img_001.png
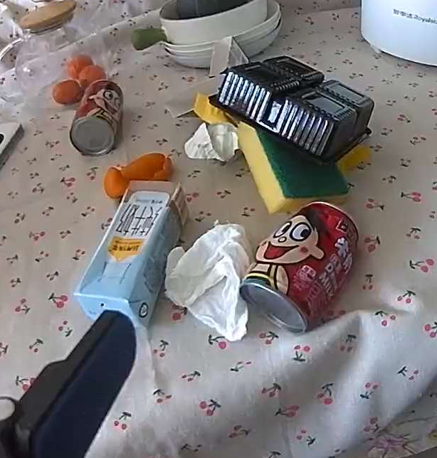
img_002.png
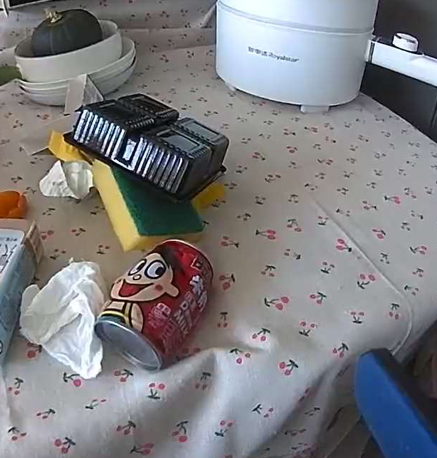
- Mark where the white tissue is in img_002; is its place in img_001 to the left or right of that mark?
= right
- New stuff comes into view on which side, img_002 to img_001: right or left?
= left
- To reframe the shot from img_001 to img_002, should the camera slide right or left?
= right
